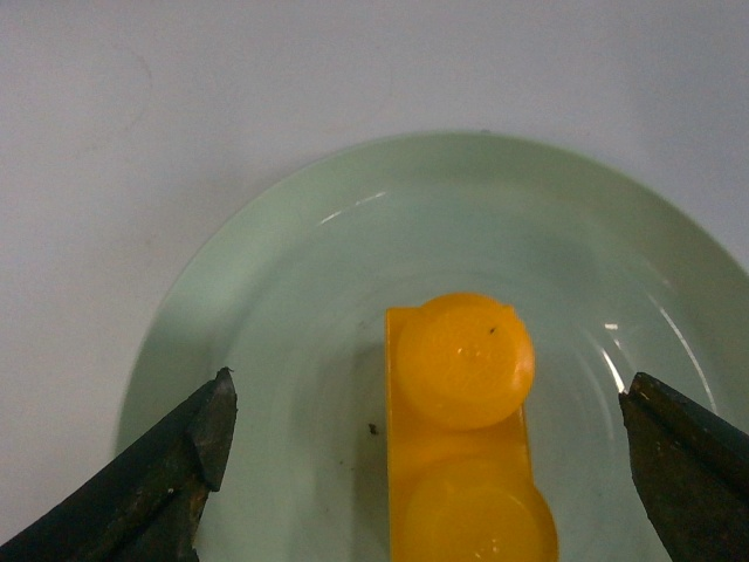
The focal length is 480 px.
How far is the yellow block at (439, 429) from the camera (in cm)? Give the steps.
True size ≈ 2.7 cm
Opposite edges: (387, 431), (525, 426)
Apparent size = √((525 - 387)² + (431 - 426)²) = 138 px
Distance = focal length × true size / apparent size = 480 × 2.7 / 138 = 9.4 cm
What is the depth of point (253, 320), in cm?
14.7
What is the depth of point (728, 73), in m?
0.188
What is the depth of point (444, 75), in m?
0.187
